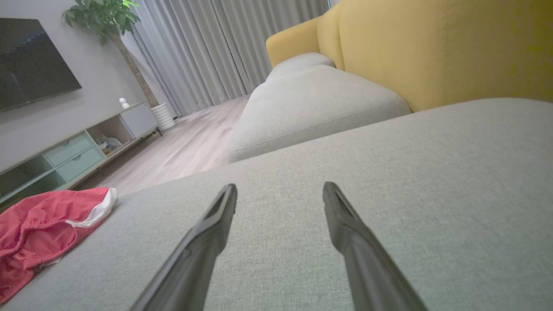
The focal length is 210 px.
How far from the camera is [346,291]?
0.17 m

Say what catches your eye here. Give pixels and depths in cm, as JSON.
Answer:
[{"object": "TV cabinet", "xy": [65, 151], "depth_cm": 176.6}]

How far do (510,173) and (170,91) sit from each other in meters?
4.30

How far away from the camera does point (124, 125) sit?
7.904 feet

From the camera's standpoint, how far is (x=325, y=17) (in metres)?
1.68

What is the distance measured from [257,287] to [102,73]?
11.718 ft

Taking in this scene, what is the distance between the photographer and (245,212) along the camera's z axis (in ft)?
0.92

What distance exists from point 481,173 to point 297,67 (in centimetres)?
175.6

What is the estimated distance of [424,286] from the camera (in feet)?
0.50

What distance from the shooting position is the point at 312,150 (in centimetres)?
38.1

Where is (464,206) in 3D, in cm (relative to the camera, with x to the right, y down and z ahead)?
(17.3, 3.1, 19.1)

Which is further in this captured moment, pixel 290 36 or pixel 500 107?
pixel 290 36

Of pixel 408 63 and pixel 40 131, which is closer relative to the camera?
pixel 408 63

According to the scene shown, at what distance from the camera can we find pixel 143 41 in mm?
3316

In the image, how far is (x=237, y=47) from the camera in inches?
130.06

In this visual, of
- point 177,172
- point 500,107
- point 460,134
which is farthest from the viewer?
point 177,172

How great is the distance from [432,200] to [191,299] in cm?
23.0

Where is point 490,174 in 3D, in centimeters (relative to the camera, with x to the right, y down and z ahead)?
(21.9, 0.2, 21.0)
